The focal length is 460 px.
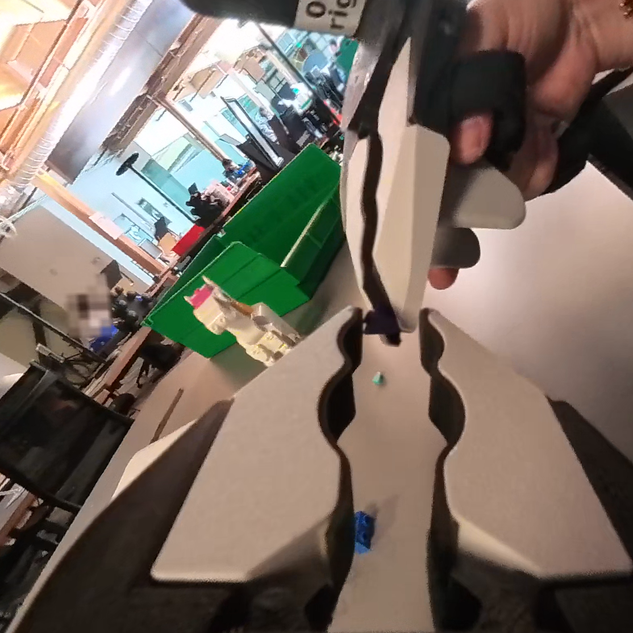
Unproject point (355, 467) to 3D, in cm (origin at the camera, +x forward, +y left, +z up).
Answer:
(25.7, -2.6, -8.8)

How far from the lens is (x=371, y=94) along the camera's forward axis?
20.0cm

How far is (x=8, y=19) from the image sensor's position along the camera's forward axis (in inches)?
197.68

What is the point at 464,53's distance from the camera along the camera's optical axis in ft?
0.571

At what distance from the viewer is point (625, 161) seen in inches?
22.66

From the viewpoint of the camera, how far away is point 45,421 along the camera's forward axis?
2.086 meters

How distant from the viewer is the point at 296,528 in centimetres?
6.8

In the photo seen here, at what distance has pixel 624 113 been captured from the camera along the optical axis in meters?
0.748

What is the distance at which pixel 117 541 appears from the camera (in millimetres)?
71

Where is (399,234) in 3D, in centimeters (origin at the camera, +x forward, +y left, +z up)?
(14.9, -3.0, 2.6)

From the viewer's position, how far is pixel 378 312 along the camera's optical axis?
0.514ft
